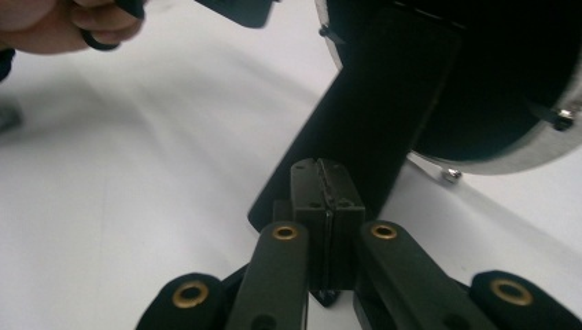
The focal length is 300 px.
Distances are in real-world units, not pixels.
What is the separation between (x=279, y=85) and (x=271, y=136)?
0.07 m

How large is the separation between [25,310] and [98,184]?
0.08 metres

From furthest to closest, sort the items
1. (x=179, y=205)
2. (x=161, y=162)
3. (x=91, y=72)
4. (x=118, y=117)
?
1. (x=91, y=72)
2. (x=118, y=117)
3. (x=161, y=162)
4. (x=179, y=205)

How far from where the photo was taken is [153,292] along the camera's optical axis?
0.15 meters

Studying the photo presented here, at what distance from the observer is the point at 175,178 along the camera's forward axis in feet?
0.66

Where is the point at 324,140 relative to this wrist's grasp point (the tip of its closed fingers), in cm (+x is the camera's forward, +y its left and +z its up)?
(0.1, -0.4, 1.6)

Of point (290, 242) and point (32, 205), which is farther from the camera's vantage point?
point (32, 205)

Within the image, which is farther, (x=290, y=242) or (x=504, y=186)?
(x=504, y=186)

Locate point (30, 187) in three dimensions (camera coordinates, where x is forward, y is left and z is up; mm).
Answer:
(196, 172, -15)

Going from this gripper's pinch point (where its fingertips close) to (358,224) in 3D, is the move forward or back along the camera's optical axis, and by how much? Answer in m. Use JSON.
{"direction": "back", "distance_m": 0.036}

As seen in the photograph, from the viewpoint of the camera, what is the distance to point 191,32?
0.35 m

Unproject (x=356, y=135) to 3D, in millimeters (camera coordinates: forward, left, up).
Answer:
(110, -24, 11)

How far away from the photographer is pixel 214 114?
0.808 ft

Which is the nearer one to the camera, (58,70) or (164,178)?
(164,178)

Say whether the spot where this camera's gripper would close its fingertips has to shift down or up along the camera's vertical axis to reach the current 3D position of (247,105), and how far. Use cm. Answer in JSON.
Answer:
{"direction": "up", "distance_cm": 5.7}

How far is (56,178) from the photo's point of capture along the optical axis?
0.20 meters

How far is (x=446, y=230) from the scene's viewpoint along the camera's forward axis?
172mm

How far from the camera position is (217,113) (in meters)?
0.25

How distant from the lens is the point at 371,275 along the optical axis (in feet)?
0.21

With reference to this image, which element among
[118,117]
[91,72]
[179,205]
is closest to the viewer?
[179,205]

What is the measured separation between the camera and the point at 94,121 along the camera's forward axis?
0.24m

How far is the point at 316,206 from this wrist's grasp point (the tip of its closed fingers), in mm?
35

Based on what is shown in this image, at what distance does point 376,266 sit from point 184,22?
0.39 meters

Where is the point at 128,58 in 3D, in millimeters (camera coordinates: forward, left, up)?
(309, 169, 111)

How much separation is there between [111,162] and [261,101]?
0.12 m

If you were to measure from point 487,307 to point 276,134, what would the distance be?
0.19 m

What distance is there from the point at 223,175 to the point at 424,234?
131 millimetres
